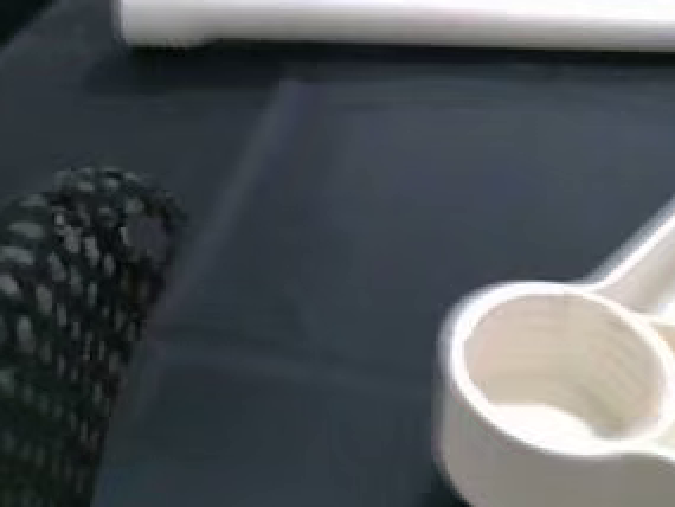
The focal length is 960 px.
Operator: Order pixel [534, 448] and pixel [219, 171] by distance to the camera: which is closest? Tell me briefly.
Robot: Should be pixel [534, 448].
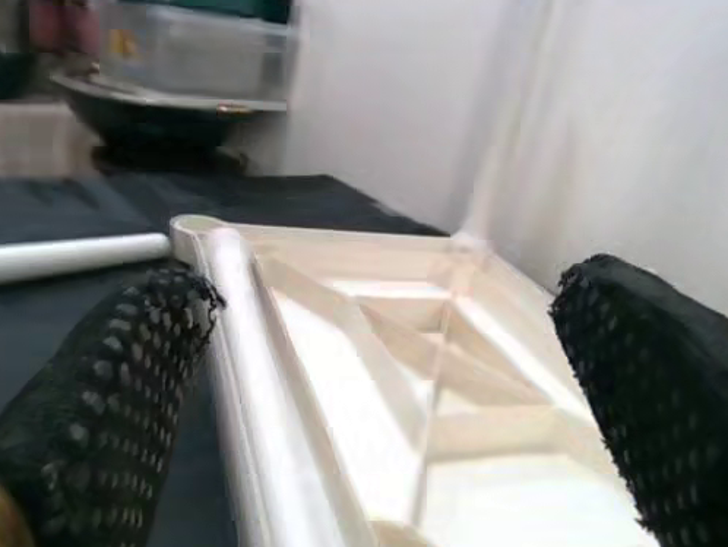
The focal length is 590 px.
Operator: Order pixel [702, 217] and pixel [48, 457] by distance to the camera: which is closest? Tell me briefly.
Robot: Should be pixel [48, 457].
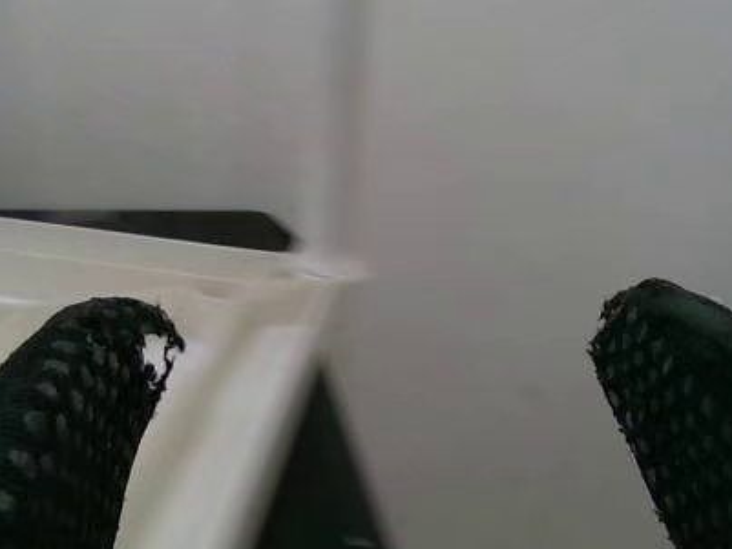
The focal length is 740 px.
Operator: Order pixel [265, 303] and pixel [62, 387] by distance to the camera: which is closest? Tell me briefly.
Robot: Should be pixel [62, 387].
